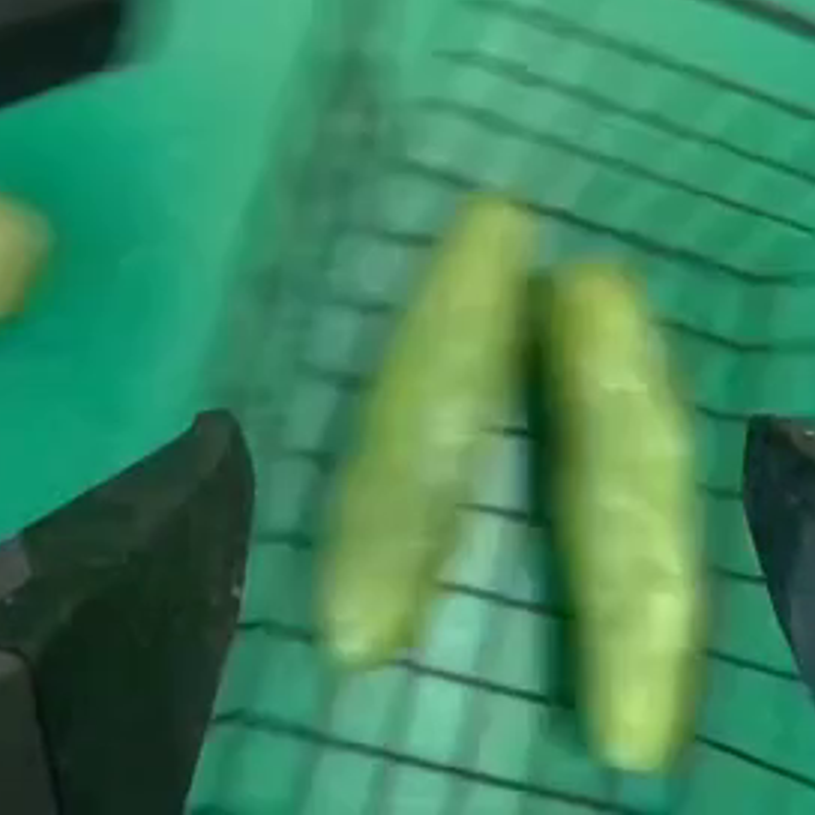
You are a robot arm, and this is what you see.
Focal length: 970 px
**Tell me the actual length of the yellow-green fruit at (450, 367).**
0.158 m

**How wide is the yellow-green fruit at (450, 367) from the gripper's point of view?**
0.040 m

